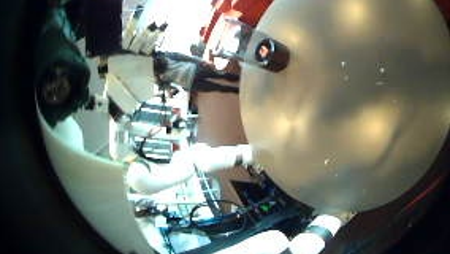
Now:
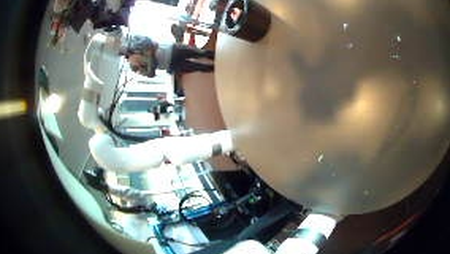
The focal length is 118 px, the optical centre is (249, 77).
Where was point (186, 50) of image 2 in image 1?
[206, 70]
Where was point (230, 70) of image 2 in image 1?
[254, 93]
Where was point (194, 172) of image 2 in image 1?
[199, 189]
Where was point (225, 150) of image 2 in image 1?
[245, 161]
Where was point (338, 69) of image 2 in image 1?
[341, 95]
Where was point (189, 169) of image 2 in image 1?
[194, 183]
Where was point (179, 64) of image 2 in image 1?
[198, 83]
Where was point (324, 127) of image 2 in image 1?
[331, 140]
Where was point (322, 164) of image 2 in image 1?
[330, 170]
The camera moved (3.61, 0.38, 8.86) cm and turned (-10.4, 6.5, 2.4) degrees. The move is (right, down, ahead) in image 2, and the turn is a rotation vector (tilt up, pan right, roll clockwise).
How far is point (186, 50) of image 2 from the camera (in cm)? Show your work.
Same point in image 1: (206, 70)
Lens distortion: too large to triangulate
Estimated depth ≈ 131.2 cm
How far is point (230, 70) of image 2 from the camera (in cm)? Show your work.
Same point in image 1: (254, 93)
Lens distortion: small
With the camera's turn undone = (254, 93) rotated by (10.4, -6.5, -2.4) degrees = (241, 72)
Disparity in x = 241 - 230 = 11 px
Pixels from centre = 241 - 249 = -8 px
Depth = (focal length * move right - pixels from centre * move ahead) / disparity = (118 * 3.61 - (-8) * 8.86) / 11 = (425.98 - (-70.88)) / 11 = 496.86 / 11 = 45.2 cm
